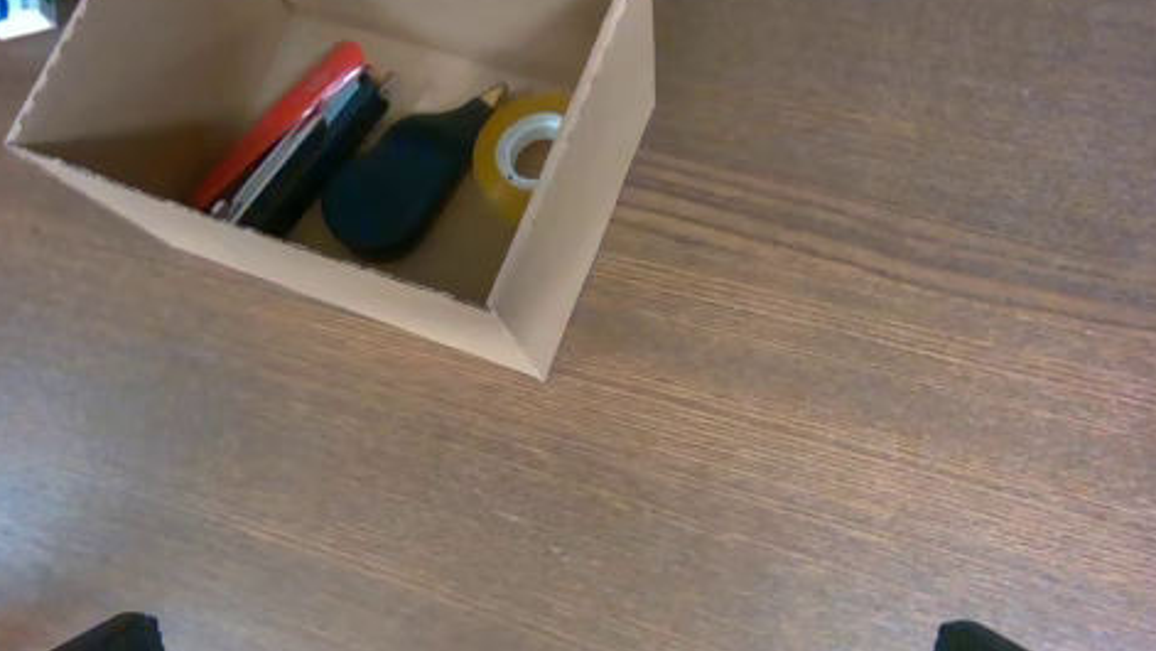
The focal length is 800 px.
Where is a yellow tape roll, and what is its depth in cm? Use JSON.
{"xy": [526, 121], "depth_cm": 34.1}
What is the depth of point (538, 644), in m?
0.313
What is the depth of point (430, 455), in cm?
33.6
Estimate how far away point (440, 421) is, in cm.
33.8
